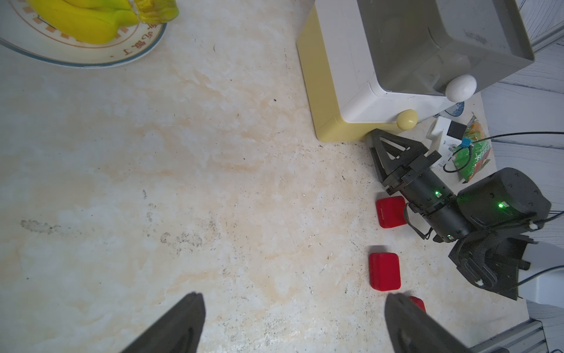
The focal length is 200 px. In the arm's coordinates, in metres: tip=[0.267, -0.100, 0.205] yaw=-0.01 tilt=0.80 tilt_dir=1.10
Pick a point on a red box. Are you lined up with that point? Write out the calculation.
Red box: pixel (382, 261)
Spot straight below the gripper: (229, 257)
Offset right in the image ≈ 0.254 m
Offset up in the image ≈ -0.014 m
Image right, in the arm's axes = (cos(yaw), sin(yaw)) = (cos(-0.01), sin(-0.01)) = (1.000, -0.010)
Image up, in the arm's axes = (-sin(yaw), cos(yaw)) = (0.010, 1.000)
Move = offset right × image right + offset up × image up = 0.254 × (1.000, -0.010) + (-0.014) × (0.010, 1.000) = (0.254, -0.017) m
Target = tip + move = (0.267, -0.100) + (0.254, -0.017) = (0.521, -0.117) m
Length of the move = √(0.254² + (-0.017)²) = 0.255 m
Lined up (within 0.02 m)? 0.255 ≥ 0.02, so no
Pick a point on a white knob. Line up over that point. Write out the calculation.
White knob: pixel (461, 87)
Spot straight below the gripper: (229, 257)
Offset right in the image ≈ 0.224 m
Offset up in the image ≈ 0.184 m
Image right, in the arm's axes = (cos(yaw), sin(yaw)) = (cos(-0.01), sin(-0.01)) = (1.000, -0.010)
Image up, in the arm's axes = (-sin(yaw), cos(yaw)) = (0.010, 1.000)
Move = offset right × image right + offset up × image up = 0.224 × (1.000, -0.010) + 0.184 × (0.010, 1.000) = (0.226, 0.182) m
Target = tip + move = (0.267, -0.100) + (0.226, 0.182) = (0.493, 0.082) m
Length of the move = √(0.226² + 0.182²) = 0.290 m
Lined up already (within 0.02 m)? 0.290 ≥ 0.02, so no
